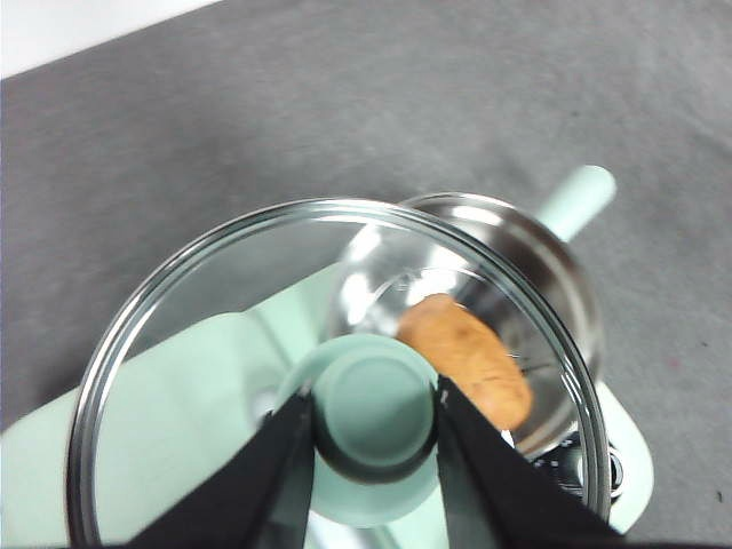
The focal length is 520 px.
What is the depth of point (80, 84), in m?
0.469
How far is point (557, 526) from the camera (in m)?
0.069
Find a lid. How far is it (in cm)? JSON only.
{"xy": [235, 325], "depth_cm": 32.6}
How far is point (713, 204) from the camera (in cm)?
50.6
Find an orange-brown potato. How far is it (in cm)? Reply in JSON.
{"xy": [461, 348], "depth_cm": 26.5}
